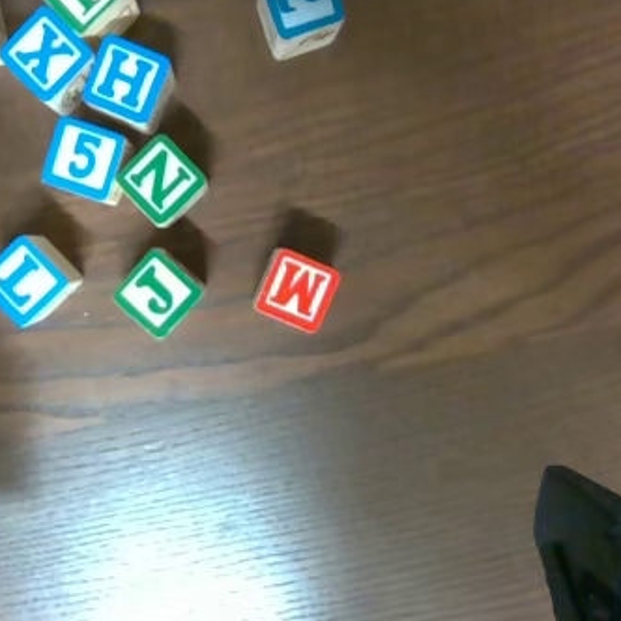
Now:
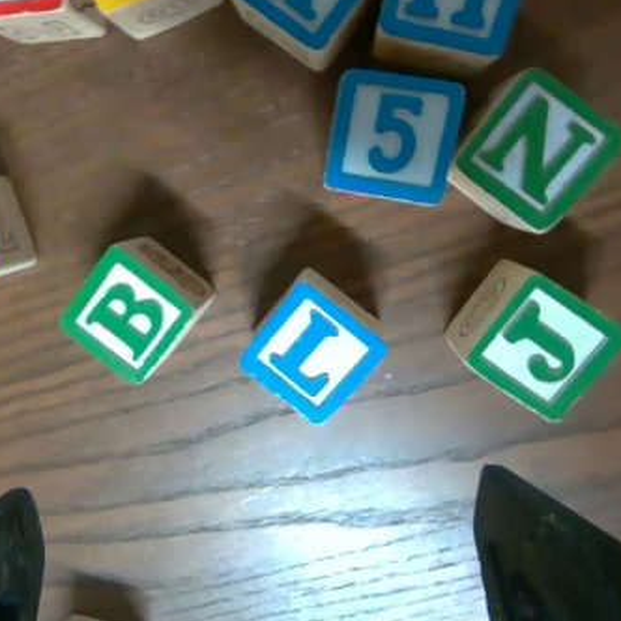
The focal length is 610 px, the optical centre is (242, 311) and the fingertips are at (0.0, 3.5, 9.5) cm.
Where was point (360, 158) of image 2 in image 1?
[63, 166]
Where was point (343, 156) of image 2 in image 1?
[53, 164]
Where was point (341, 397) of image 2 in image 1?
[37, 311]
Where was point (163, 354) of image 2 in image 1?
out of view
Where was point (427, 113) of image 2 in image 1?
[103, 147]
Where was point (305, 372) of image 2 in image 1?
[16, 292]
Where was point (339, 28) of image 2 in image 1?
[61, 92]
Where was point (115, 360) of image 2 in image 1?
out of view
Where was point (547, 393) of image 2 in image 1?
[156, 321]
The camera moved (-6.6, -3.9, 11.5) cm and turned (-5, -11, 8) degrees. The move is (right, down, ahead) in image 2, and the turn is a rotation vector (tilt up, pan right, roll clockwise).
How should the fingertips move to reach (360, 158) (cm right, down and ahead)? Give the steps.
Same point in image 1: (63, 166)
Lens distortion: small
Corrected for the turn = (63, 166) rotated by (5, 11, -8) degrees = (160, 134)
Parallax in x = 160 - 360 = -200 px
Pixels from centre = 160 - 242 = -82 px
Depth = (focal length * move right - pixels from centre * move ahead) / parallax = (610 * (-6.6) - (-82) * 11.5) / (-200) = (-4026 - (-943)) / (-200) = -3083 / (-200) = 15.4 cm
Right of the camera = (x - centre x) * depth / focal length = (360 - 242) * 15.4 / 610 = 3.0 cm
Down from the camera = (y - centre y) * depth / focal length = (158 - 311) * 15.4 / 610 = -3.9 cm
From the fingertips = (right, down, depth) - fingertips = (3.0, -3.9, 15.4) - (0.0, 3.5, 9.5) = (3.0, -7.4, 5.9) cm
Would closing now pinch that exact spot? no
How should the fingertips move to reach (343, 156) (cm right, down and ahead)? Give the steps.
Same point in image 1: (53, 164)
Lens distortion: small
Corrected for the turn = (53, 164) rotated by (5, 11, -8) degrees = (151, 133)
Parallax in x = 151 - 343 = -192 px
Pixels from centre = 151 - 242 = -91 px
Depth = (focal length * move right - pixels from centre * move ahead) / parallax = (610 * (-6.6) - (-91) * 11.5) / (-192) = (-4026 - (-1046.5)) / (-192) = -2979.5 / (-192) = 15.5 cm
Right of the camera = (x - centre x) * depth / focal length = (343 - 242) * 15.5 / 610 = 2.6 cm
Down from the camera = (y - centre y) * depth / focal length = (156 - 311) * 15.5 / 610 = -3.9 cm
From the fingertips = (right, down, depth) - fingertips = (2.6, -3.9, 15.5) - (0.0, 3.5, 9.5) = (2.6, -7.4, 6.0) cm
Would closing now pinch that exact spot? no
